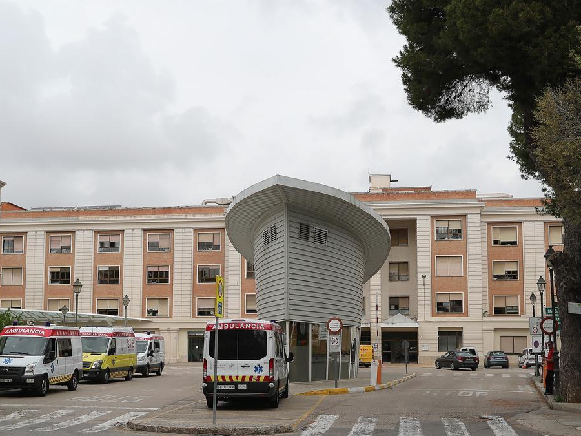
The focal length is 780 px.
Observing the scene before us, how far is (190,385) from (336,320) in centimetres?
709

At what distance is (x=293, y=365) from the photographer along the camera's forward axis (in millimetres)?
28047

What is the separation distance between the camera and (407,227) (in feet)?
218

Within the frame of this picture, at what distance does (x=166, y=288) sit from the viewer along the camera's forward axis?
67875mm

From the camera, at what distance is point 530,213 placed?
64687mm

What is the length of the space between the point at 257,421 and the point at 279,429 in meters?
1.42

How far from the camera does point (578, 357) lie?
20.0 metres

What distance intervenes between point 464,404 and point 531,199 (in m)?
47.5

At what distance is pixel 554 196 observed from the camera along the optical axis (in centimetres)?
1861

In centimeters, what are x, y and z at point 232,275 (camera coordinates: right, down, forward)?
(-508, 499, 6737)

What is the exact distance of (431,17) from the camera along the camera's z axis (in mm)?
21594

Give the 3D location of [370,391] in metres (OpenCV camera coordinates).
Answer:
(2.78, 5.99, 26.84)

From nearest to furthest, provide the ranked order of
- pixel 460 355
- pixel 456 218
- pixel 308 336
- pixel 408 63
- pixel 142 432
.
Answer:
pixel 142 432, pixel 408 63, pixel 308 336, pixel 460 355, pixel 456 218

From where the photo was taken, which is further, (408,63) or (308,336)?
(308,336)

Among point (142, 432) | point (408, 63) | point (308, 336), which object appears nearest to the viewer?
point (142, 432)

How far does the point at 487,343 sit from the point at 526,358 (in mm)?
10274

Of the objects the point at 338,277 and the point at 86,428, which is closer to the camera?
the point at 86,428

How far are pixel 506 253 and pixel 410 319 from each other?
10040mm

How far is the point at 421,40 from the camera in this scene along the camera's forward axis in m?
21.6

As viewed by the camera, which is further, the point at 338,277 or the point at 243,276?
the point at 243,276

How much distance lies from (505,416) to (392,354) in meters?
47.3

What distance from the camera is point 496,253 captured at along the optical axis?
215 feet

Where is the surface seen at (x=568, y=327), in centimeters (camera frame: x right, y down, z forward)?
(722, 285, 2014)
